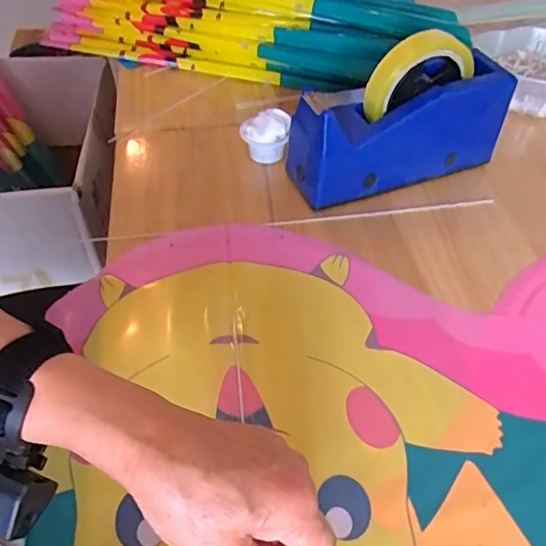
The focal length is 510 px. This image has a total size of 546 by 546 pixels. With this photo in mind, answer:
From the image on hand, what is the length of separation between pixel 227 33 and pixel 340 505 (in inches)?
22.45

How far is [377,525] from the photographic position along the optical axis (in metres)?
0.303

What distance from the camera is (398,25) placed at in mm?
596

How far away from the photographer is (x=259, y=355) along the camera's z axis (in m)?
0.382

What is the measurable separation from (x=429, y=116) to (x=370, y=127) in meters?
0.054

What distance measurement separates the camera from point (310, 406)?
356mm

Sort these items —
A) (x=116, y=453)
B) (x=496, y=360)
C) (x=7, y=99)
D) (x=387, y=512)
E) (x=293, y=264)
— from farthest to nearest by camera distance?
1. (x=7, y=99)
2. (x=293, y=264)
3. (x=496, y=360)
4. (x=387, y=512)
5. (x=116, y=453)

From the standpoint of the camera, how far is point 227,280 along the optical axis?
0.420 meters

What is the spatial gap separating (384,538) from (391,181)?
1.030 ft

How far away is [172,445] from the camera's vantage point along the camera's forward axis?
239mm

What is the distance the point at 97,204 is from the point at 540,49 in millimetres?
635

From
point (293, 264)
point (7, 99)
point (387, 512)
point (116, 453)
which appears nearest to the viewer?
point (116, 453)

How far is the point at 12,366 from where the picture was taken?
249mm

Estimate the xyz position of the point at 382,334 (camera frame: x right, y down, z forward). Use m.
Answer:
(0.085, 0.048, 0.395)

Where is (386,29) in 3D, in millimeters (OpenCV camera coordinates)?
(132, -284, 593)

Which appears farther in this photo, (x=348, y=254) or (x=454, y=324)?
(x=348, y=254)

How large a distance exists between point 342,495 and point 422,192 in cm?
30.4

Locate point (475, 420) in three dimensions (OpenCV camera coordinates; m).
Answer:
(0.139, 0.101, 0.349)

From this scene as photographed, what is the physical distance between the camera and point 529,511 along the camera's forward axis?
0.311m

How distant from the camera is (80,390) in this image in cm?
24.7

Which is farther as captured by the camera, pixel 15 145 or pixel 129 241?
pixel 15 145

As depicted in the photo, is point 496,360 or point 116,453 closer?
point 116,453

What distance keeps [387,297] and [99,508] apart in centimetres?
25.7
